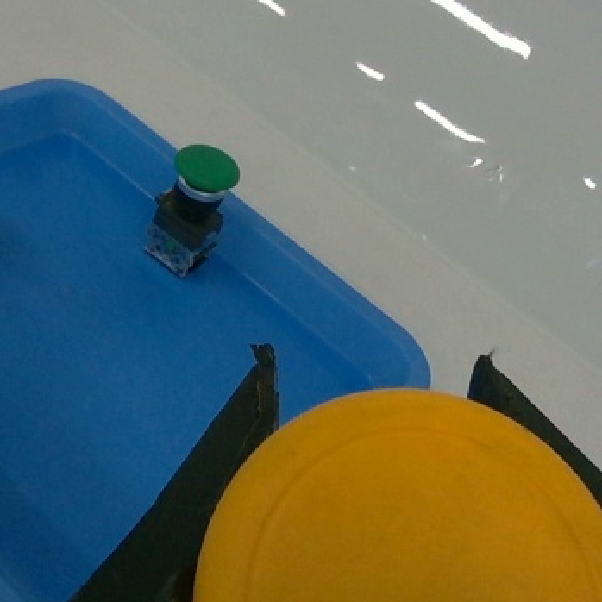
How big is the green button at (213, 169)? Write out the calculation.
Physical size ≈ 3.5 cm
Edges: (176, 169), (238, 169)
Apparent size = 238 − 176 = 62 px
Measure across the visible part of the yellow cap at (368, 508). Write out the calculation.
Physical size ≈ 3.7 cm
Edges: (218, 508), (599, 508)
Apparent size = 599 − 218 = 381 px
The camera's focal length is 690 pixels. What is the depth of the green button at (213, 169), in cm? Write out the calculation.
Distance from the camera = focal length × physical size / apparent size = 690 × 3.5 / 62 = 39.0 cm
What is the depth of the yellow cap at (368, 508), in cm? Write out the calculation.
Distance from the camera = focal length × physical size / apparent size = 690 × 3.7 / 381 = 6.7 cm
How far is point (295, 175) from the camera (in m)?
0.57
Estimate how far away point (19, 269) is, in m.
0.38
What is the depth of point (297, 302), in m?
0.43
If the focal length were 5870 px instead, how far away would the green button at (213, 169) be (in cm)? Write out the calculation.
Distance from the camera = focal length × physical size / apparent size = 5870 × 3.5 / 62 = 331.4 cm
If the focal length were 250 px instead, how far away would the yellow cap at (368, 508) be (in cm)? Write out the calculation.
Distance from the camera = focal length × physical size / apparent size = 250 × 3.7 / 381 = 2.4 cm
